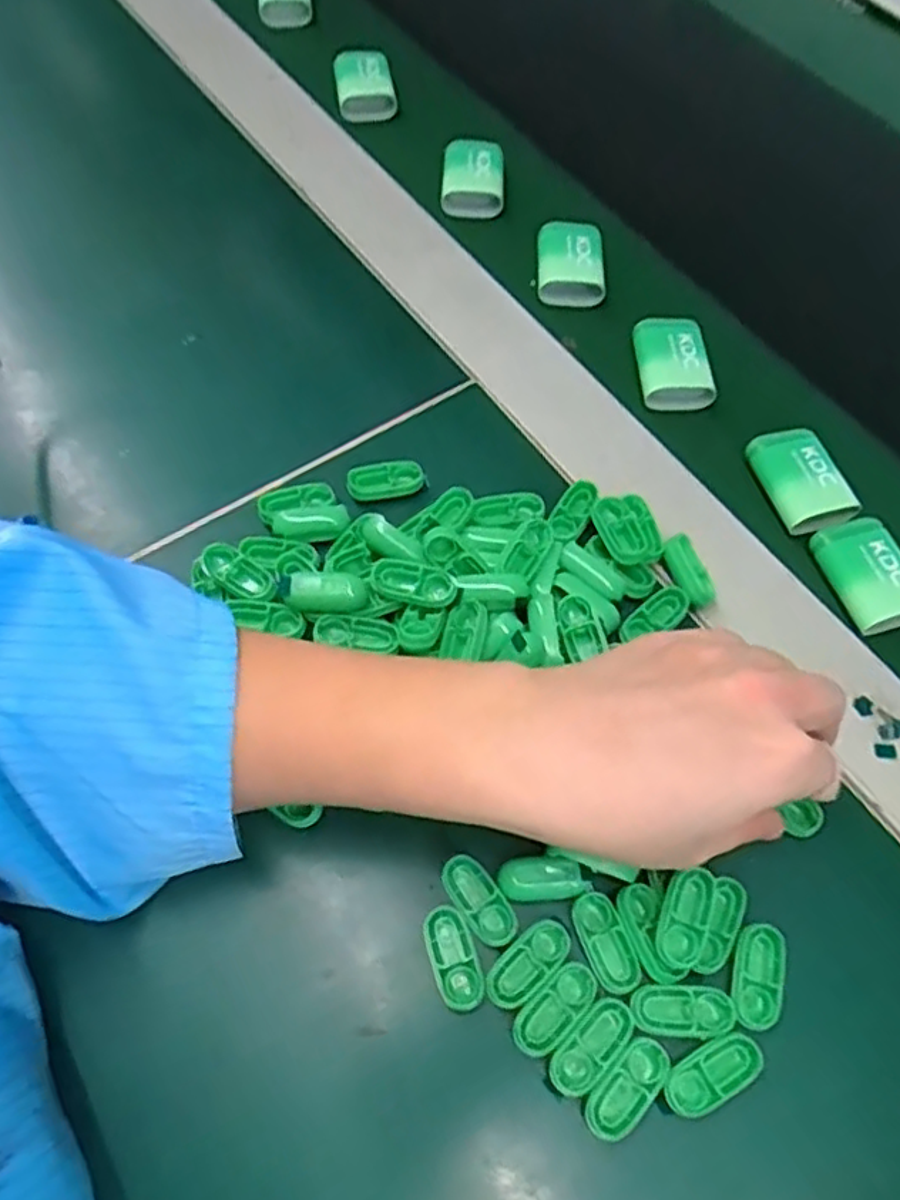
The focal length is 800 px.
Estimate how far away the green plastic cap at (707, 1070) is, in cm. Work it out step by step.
Endpoints: (668, 1106), (756, 1042)
Real span ≈ 3.6 cm
Span in the image = √((756 − 668)² + (1106 − 1042)²) = 109 px
Distance from the camera = focal length × real span ÷ span in the image = 800 × 3.6 ÷ 109 = 26.4 cm
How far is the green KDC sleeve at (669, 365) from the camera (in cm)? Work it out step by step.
Endpoints: (674, 318), (674, 412)
Real span ≈ 4.8 cm
Span in the image = 412 − 318 = 94 px
Distance from the camera = focal length × real span ÷ span in the image = 800 × 4.8 ÷ 94 = 40.9 cm
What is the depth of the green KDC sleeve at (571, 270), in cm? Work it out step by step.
Endpoints: (571, 222), (571, 308)
Real span ≈ 4.7 cm
Span in the image = 308 − 222 = 86 px
Distance from the camera = focal length × real span ÷ span in the image = 800 × 4.7 ÷ 86 = 43.7 cm
